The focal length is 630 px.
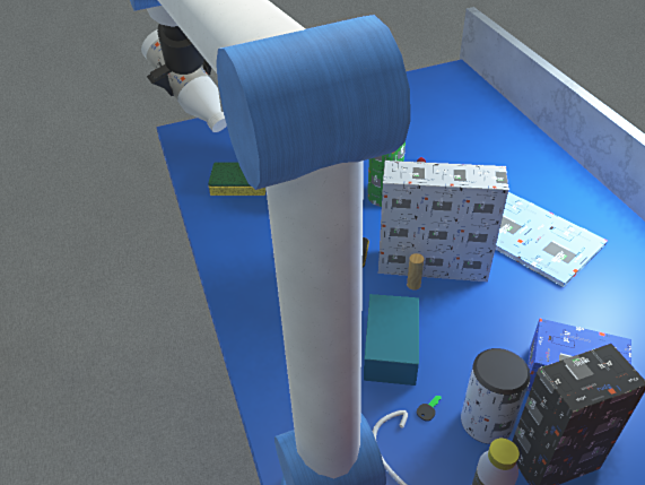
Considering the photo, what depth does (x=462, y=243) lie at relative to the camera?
3.219ft

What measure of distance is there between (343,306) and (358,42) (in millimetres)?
207

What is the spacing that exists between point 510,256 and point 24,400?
1.545m

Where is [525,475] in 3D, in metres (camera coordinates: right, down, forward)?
(0.248, 0.284, 0.792)

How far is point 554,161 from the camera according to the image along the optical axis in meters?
1.257

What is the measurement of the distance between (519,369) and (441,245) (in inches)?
10.62

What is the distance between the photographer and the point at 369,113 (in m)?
0.375

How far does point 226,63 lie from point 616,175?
3.217 ft

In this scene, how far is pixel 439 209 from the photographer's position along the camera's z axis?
94.0 cm

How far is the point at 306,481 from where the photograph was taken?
65.6cm

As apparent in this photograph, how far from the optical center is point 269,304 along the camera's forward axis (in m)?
1.006

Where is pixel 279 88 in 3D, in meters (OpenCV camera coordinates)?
(-0.024, -0.087, 0.355)

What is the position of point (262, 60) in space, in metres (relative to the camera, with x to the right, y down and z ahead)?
(-0.034, -0.104, 0.359)

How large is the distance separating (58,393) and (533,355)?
154.4 cm

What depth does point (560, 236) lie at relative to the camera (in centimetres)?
108.9

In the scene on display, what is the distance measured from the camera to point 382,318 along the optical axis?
0.917 m

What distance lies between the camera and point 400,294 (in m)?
1.017
